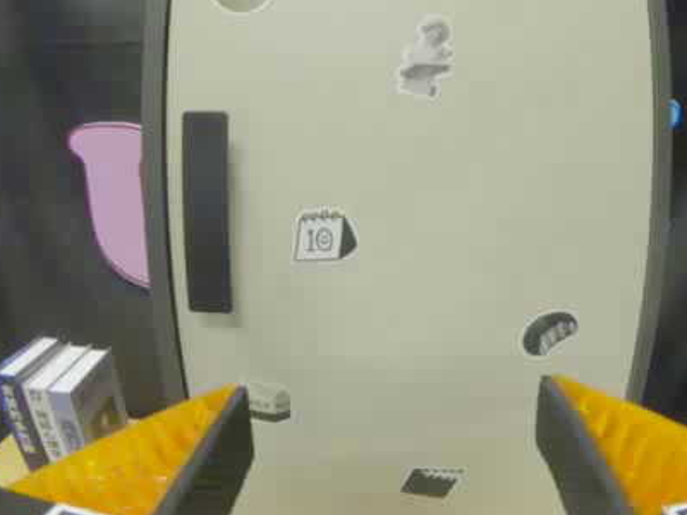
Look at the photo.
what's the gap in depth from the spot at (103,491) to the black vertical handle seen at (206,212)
25.8 centimetres
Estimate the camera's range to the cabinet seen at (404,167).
36.8 centimetres
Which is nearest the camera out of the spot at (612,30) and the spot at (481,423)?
The spot at (612,30)
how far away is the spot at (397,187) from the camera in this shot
37.2 centimetres
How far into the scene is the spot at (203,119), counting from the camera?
33.6 centimetres
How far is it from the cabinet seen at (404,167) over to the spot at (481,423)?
24.5 centimetres
